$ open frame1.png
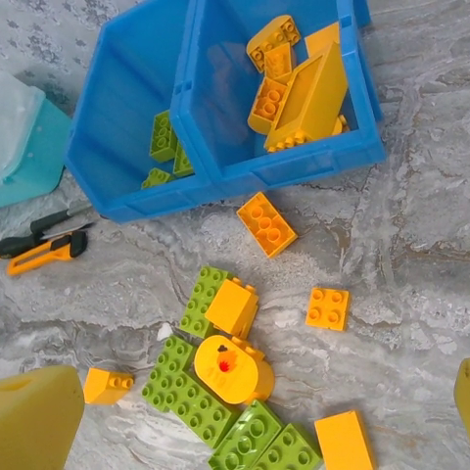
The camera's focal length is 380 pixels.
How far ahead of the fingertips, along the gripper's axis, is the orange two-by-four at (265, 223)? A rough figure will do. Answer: 259 mm
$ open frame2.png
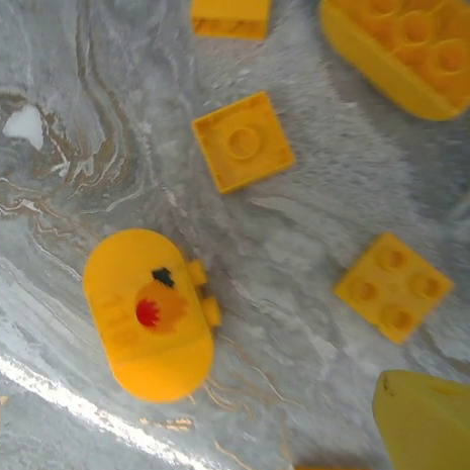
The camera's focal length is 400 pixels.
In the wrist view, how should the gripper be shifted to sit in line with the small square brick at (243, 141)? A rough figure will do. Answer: 25 mm to the right, 41 mm up
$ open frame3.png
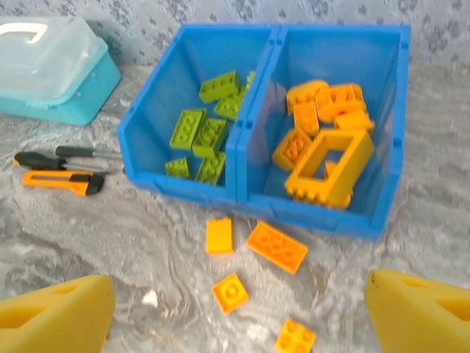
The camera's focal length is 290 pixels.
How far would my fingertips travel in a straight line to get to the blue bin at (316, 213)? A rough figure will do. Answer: 219 mm
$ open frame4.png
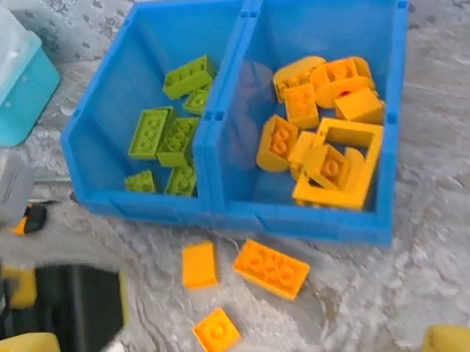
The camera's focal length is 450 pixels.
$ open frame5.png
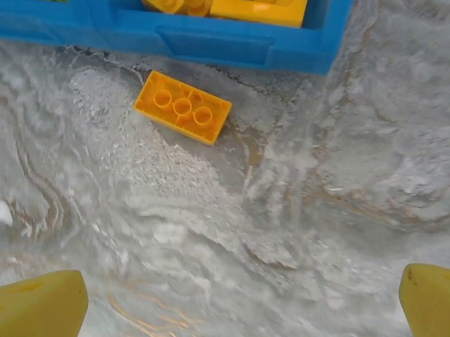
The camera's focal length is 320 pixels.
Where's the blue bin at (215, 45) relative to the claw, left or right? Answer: Left
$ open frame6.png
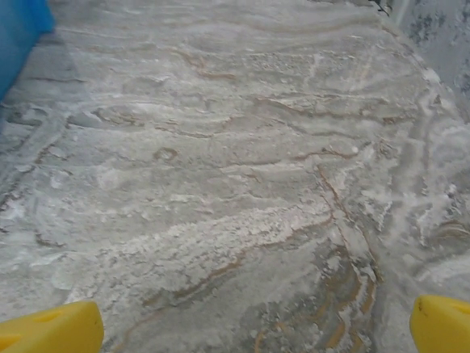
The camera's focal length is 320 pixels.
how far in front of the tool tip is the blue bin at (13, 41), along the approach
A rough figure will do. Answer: 192 mm
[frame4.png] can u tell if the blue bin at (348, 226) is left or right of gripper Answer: Right
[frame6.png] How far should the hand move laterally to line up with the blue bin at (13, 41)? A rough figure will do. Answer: 180 mm to the left
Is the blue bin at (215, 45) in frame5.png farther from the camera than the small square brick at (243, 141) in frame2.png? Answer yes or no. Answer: Yes
